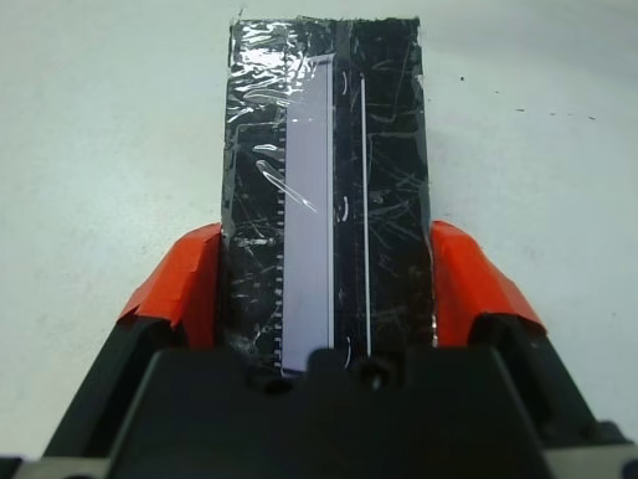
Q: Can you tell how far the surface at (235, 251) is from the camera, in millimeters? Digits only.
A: 110
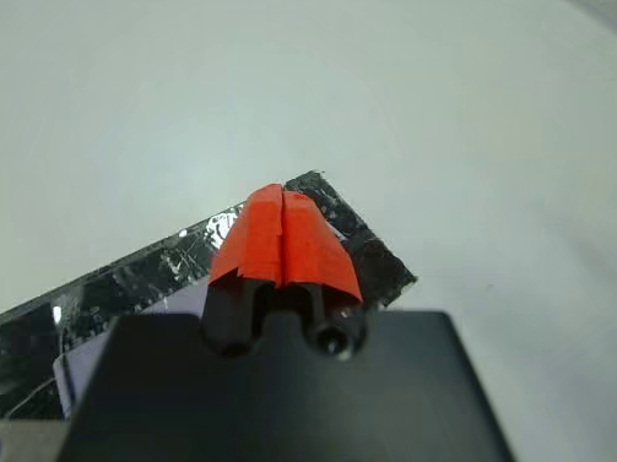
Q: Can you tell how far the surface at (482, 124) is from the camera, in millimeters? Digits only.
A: 282
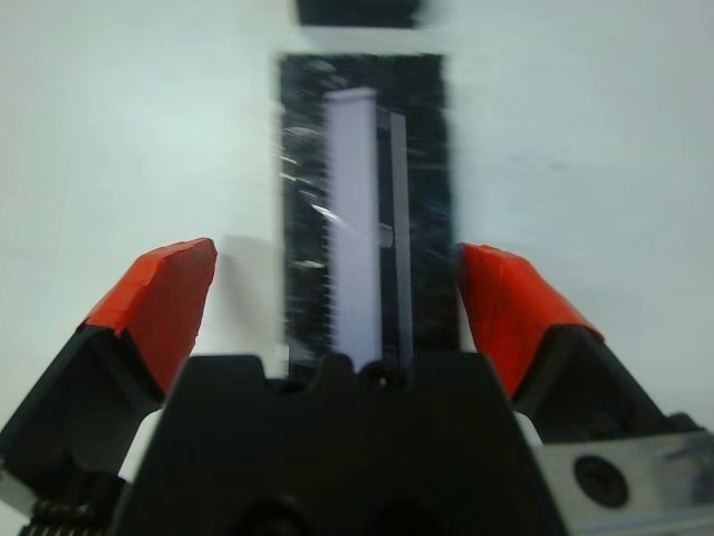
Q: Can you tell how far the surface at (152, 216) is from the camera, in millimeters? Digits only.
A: 126
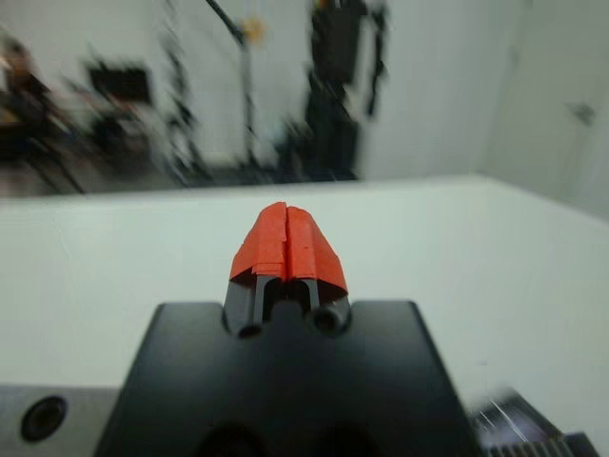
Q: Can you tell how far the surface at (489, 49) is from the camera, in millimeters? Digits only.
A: 2071
